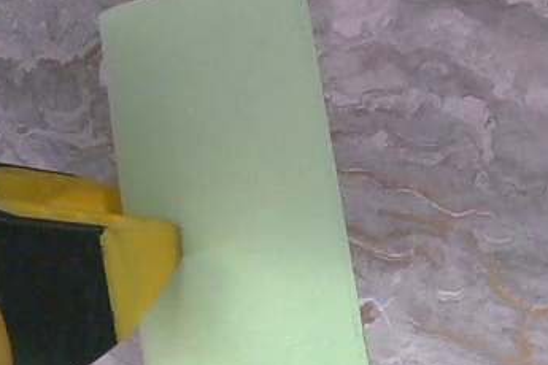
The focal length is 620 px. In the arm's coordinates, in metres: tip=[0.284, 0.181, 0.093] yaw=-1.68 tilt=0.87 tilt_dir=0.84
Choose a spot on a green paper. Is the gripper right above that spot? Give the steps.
Green paper: pixel (251, 334)
Going straight down, the gripper lands at: (519, 243)
Gap right in the picture ≈ -0.096 m
Gap up in the picture ≈ -0.045 m
Picture right, in the arm's axes = (cos(yaw), sin(yaw)) = (cos(-1.68), sin(-1.68)) = (-0.109, -0.994)
Picture up, in the arm's axes = (-sin(yaw), cos(yaw)) = (0.994, -0.109)
Move = gap right · picture right + gap up · picture up = -0.096 · (-0.109, -0.994) + (-0.045) · (0.994, -0.109) = (-0.034, 0.100) m
New position = tip + move = (0.284, 0.181) + (-0.034, 0.100) = (0.250, 0.281) m
Distance to move = √((-0.034)² + 0.100²) = 0.106 m
Lined up (within 0.02 m)? 0.106 ≥ 0.02, so no
